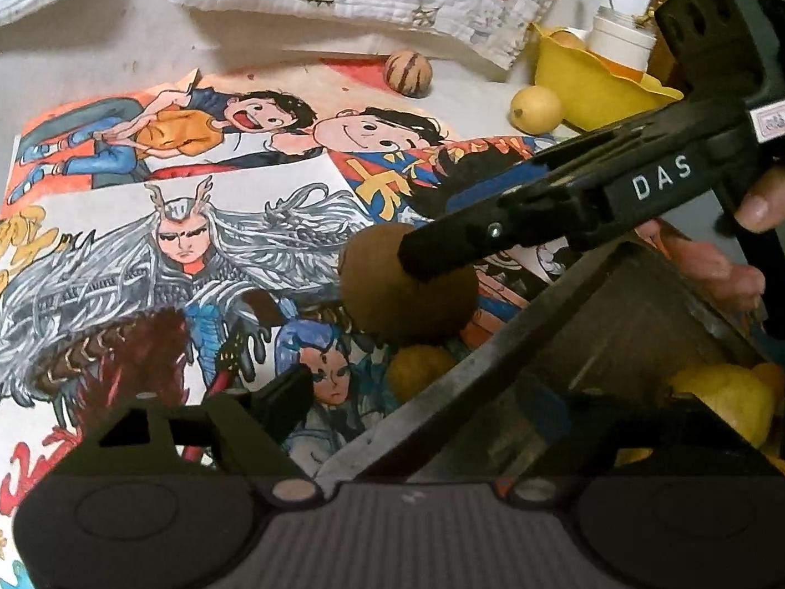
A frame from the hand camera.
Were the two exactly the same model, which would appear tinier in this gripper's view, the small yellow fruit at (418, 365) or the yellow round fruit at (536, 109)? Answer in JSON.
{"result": "the yellow round fruit"}
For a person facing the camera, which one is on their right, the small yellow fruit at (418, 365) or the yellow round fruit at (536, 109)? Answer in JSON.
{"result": "the small yellow fruit"}
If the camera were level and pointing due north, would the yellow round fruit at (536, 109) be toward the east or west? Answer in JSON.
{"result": "east"}
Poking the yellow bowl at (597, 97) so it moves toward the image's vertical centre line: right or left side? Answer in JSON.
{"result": "right"}
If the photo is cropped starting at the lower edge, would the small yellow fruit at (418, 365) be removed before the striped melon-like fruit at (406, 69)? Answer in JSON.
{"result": "yes"}
